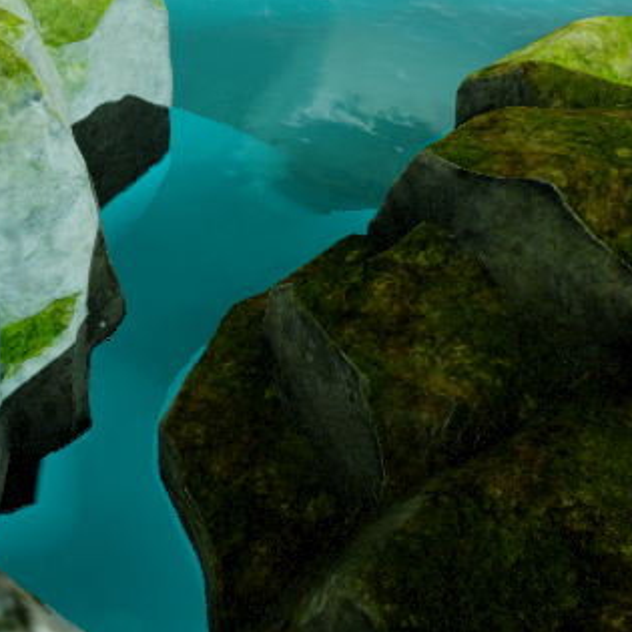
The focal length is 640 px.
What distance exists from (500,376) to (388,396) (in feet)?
3.88

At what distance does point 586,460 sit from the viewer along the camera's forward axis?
251 inches

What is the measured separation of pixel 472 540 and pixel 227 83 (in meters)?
27.1

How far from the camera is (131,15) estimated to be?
1140 cm

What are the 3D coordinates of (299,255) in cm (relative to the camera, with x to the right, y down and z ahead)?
(-50, -161, 1637)

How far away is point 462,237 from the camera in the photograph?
8296 millimetres

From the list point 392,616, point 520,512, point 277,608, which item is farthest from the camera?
point 277,608

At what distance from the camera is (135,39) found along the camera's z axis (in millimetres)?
11727

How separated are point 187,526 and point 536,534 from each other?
171 inches

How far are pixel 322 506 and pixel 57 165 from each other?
5.07 metres

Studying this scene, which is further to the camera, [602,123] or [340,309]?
[602,123]

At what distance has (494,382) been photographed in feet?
23.4

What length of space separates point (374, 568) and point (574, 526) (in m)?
1.71

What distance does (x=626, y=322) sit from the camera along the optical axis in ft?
22.5

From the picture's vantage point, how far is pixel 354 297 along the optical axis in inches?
316

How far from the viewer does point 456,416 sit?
6.97m

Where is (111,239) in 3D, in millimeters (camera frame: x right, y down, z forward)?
(-5046, -1894, 15054)

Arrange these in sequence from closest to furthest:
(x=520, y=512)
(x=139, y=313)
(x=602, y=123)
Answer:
(x=520, y=512) → (x=602, y=123) → (x=139, y=313)

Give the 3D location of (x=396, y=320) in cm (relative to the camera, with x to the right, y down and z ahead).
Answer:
(88, 0, 777)

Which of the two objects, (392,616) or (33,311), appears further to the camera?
(33,311)

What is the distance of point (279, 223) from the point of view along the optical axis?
677 inches

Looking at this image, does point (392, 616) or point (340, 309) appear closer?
point (392, 616)

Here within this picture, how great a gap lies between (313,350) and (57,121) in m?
3.99
